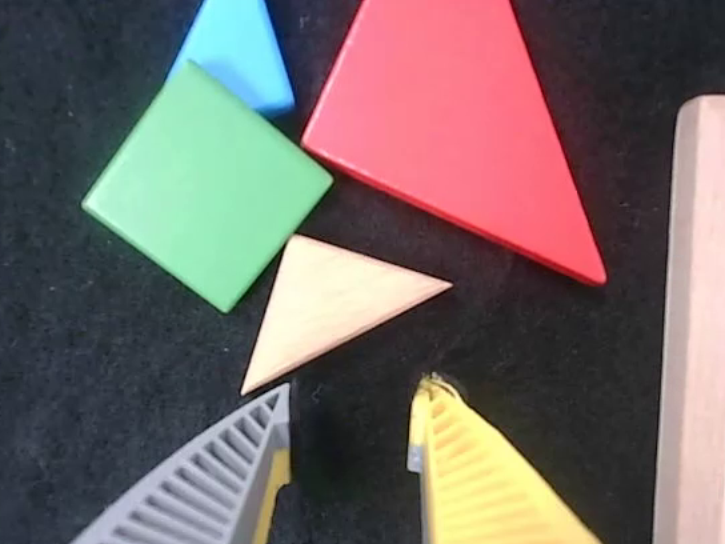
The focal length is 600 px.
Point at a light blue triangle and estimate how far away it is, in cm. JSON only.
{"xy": [235, 52], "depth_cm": 12.1}
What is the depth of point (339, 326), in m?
0.12
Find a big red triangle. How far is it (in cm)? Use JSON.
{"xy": [463, 131], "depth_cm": 12.3}
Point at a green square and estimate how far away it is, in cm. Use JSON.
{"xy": [211, 187], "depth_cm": 11.8}
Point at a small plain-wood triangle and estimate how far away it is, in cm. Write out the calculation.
Location: (331, 307)
Endpoints: (293, 236), (347, 340)
Size in pixels = √((347 - 293)² + (340 - 236)²) = 117 px
Actual size ≈ 2.4 cm
Depth = focal length × actual size / size in pixels = 600 × 2.4 / 117 = 12.3 cm
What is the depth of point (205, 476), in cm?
9.8
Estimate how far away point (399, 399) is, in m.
0.13
